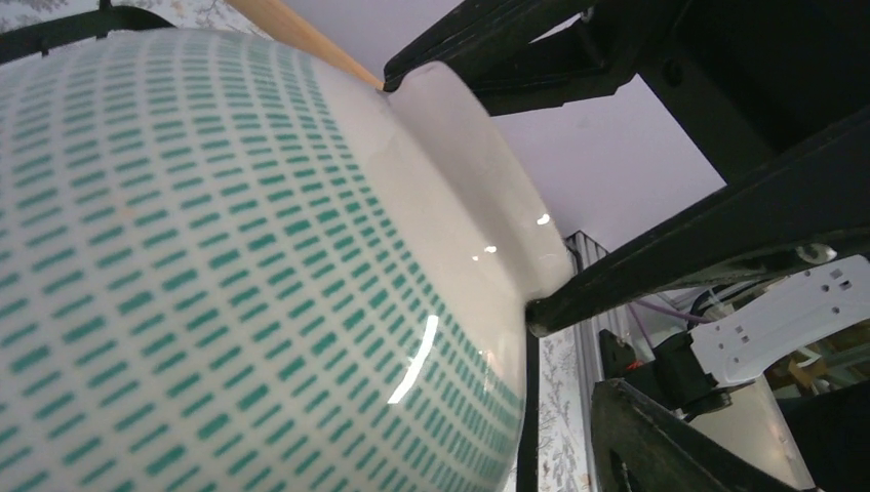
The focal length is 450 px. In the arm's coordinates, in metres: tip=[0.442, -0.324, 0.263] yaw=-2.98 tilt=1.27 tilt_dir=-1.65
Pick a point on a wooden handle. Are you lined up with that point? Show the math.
Wooden handle: at (282, 30)
Going straight down, the gripper lands at: (445, 405)
Offset right in the picture ≈ -0.068 m
Offset up in the picture ≈ 0.211 m
Picture right, in the arm's axes = (cos(yaw), sin(yaw)) = (cos(-2.98), sin(-2.98)) = (-0.987, -0.161)
Picture up, in the arm's axes = (-sin(yaw), cos(yaw)) = (0.161, -0.987)
Move = offset right × picture right + offset up × picture up = -0.068 × (-0.987, -0.161) + 0.211 × (0.161, -0.987) = (0.101, -0.197) m
New position = tip + move = (0.442, -0.324) + (0.101, -0.197) = (0.543, -0.521) m
Distance to move = √(0.101² + (-0.197)²) = 0.221 m
Lined up (within 0.02 m)? 0.221 ≥ 0.02, so no
